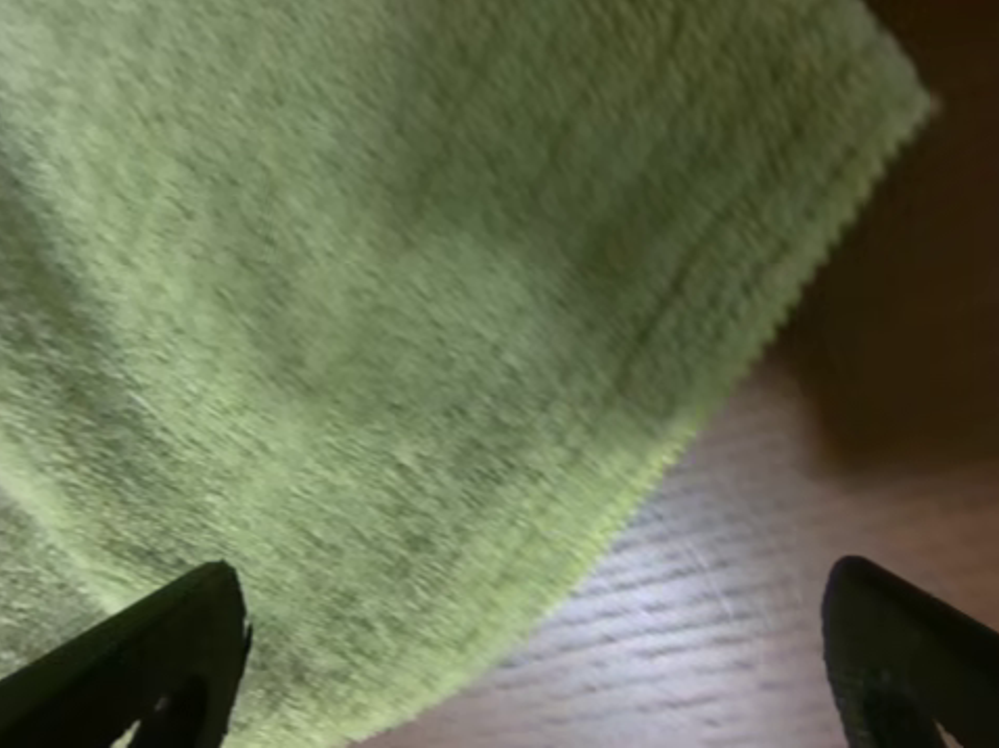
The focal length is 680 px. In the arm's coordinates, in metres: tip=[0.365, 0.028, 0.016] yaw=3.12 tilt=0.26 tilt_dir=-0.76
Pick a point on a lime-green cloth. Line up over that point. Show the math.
Lime-green cloth: pixel (335, 264)
Going straight down, the gripper lands at: (554, 522)
Offset right in the picture ~ -0.039 m
Offset up in the picture ~ 0.045 m
Picture right, in the arm's axes = (cos(yaw), sin(yaw)) = (cos(3.12), sin(3.12)) = (-1.000, 0.022)
Picture up, in the arm's axes = (-sin(yaw), cos(yaw)) = (-0.022, -1.000)
Move = offset right * picture right + offset up * picture up = -0.039 * (-1.000, 0.022) + 0.045 * (-0.022, -1.000) = (0.038, -0.046) m
New position = tip + move = (0.365, 0.028) + (0.038, -0.046) = (0.403, -0.018) m
Length of the move = sqrt(0.038**2 + (-0.046)**2) = 0.060 m
Lined up to begin with (within 0.02 m)? 0.060 >= 0.02, so no
